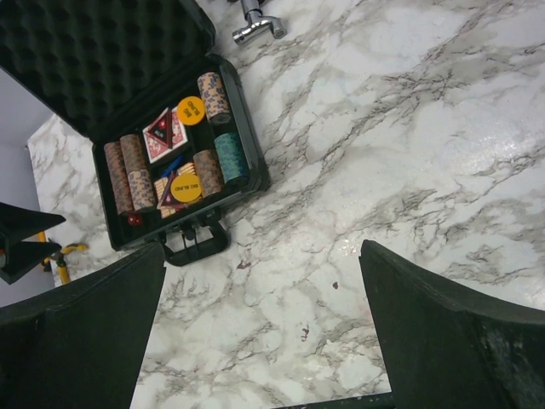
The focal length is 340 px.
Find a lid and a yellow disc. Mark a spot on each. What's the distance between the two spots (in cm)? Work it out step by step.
Lid: pixel (86, 55), depth ≈ 52.6 cm
Yellow disc: pixel (184, 187), depth ≈ 51.3 cm
Offset in the image plane ≈ 26.6 cm
Depth offset = 52.6 − 51.3 = 1.3 cm
Total distance = √(offset in the image plane² + depth offset²) = √(26.6² + 1.3²) = 26.6 cm
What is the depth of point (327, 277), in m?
0.446
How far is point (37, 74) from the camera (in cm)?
55.3
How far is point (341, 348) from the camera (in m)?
0.434
